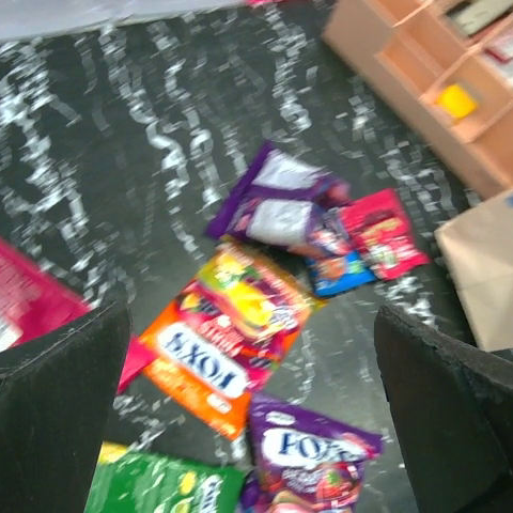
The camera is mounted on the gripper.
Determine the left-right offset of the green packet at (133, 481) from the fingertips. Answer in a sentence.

Taken left-right from the claw, the green packet at (133, 481) is located 10.8 cm to the left.

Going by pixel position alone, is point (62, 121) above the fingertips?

Yes.

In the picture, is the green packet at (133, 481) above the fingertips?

No.

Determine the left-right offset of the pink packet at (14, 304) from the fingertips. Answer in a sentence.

Lining my fingers up with the pink packet at (14, 304) takes a sideways move of 21.6 cm to the left.

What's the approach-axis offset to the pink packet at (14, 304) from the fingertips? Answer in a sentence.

The fingertips would draw level with the pink packet at (14, 304) after a forward move of 12.7 cm.

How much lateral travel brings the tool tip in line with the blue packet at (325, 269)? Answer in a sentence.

The lateral offset of the blue packet at (325, 269) from the gripper fingertips is 7.8 cm to the right.

